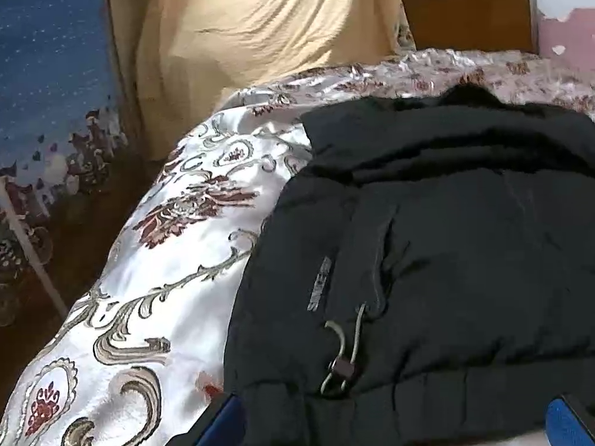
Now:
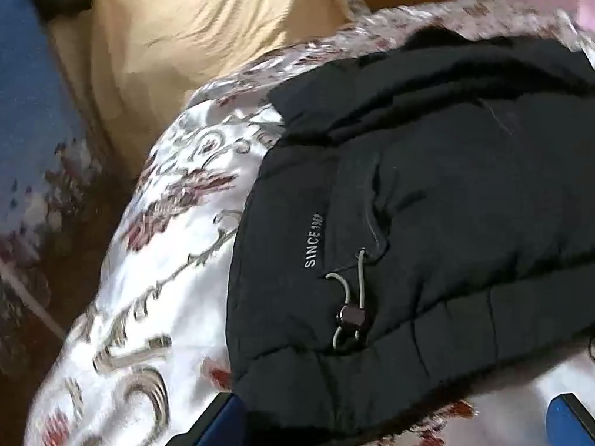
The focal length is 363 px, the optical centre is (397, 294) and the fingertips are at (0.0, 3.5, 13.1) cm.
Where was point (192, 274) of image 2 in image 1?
[199, 287]
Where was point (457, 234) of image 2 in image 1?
[451, 313]
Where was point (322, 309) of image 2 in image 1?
[317, 355]
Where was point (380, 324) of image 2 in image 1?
[365, 380]
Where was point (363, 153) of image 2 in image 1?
[381, 203]
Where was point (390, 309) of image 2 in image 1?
[376, 370]
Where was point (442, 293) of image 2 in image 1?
[426, 365]
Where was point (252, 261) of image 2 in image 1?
[260, 291]
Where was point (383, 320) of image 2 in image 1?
[368, 378]
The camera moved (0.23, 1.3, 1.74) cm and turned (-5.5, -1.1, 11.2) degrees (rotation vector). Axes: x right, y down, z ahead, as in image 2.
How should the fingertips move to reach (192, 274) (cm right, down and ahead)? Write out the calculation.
In image 1: (199, 287)
Lens distortion: too large to triangulate
Estimated depth ≈ 22.6 cm
Right of the camera ≈ -14.4 cm
Down from the camera ≈ -1.4 cm
Offset = (right, down, depth) − fingertips = (-14.4, -1.4, 22.6) − (0.0, 3.5, 13.1) = (-14.4, -4.9, 9.5) cm
Between the fingers? no
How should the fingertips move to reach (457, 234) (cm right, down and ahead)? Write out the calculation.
In image 1: (451, 313)
Lens distortion: small
Corrected for the turn = (451, 313) rotated by (5.5, 1.1, -11.2) degrees = (457, 267)
Disparity in y = 267 − 234 = 33 px
Pixels from centre = 267 − 294 = -27 px
Depth = (focal length × move down − pixels from centre × move ahead) / disparity = (363 × 1.3 − (-27) × 1.74) / 33 = (471.9 − (-46.98)) / 33 = 518.88 / 33 = 15.7 cm
Right of the camera = (x − centre x) × depth / focal length = (457 − 397) × 15.7 / 363 = 2.6 cm
Down from the camera = (y − centre y) × depth / focal length = (234 − 294) × 15.7 / 363 = -2.6 cm
Offset = (right, down, depth) − fingertips = (2.6, -2.6, 15.7) − (0.0, 3.5, 13.1) = (2.6, -6.1, 2.6) cm
Between the fingers? no
